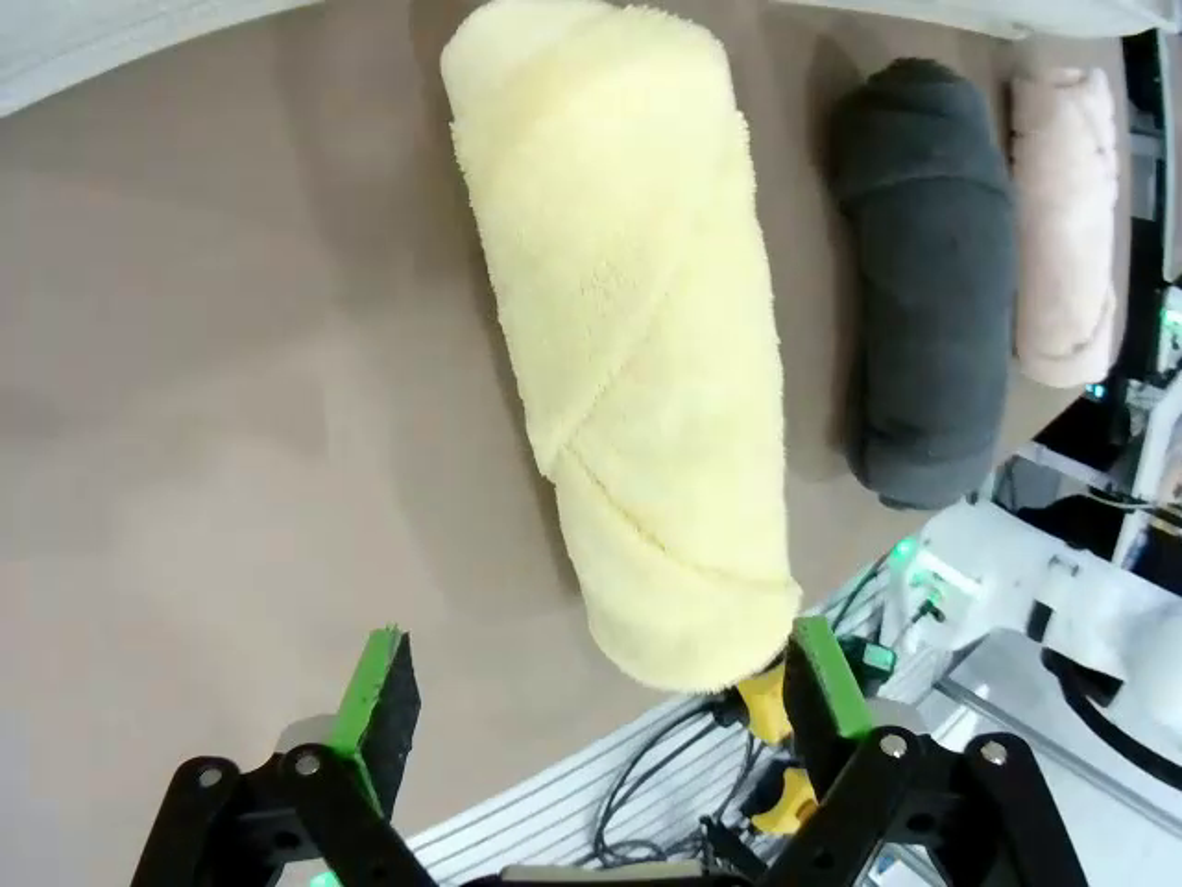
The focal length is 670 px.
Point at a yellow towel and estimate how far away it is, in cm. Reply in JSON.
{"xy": [628, 353], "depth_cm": 17.4}
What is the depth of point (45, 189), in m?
0.131
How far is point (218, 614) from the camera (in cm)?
19.6
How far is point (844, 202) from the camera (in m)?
0.269
